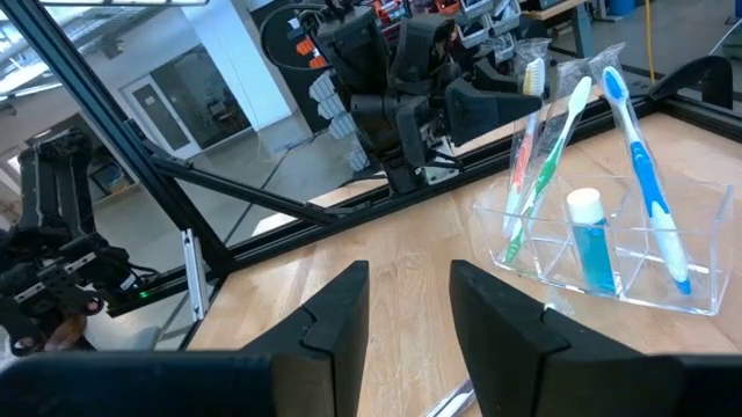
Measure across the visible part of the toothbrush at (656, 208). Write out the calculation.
True span ≈ 18.2 cm
Endpoints: (607, 67), (687, 295)
Span in the image = √((687 − 607)² + (295 − 67)²) = 242 px
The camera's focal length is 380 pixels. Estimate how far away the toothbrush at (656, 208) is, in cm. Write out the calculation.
Distance from the camera = focal length × true span / span in the image = 380 × 18.2 / 242 = 28.6 cm
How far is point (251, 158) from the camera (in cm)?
447.3
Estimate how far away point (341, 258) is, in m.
0.552
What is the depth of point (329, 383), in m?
0.056
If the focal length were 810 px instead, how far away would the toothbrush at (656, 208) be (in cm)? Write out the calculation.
Distance from the camera = focal length × true span / span in the image = 810 × 18.2 / 242 = 60.9 cm
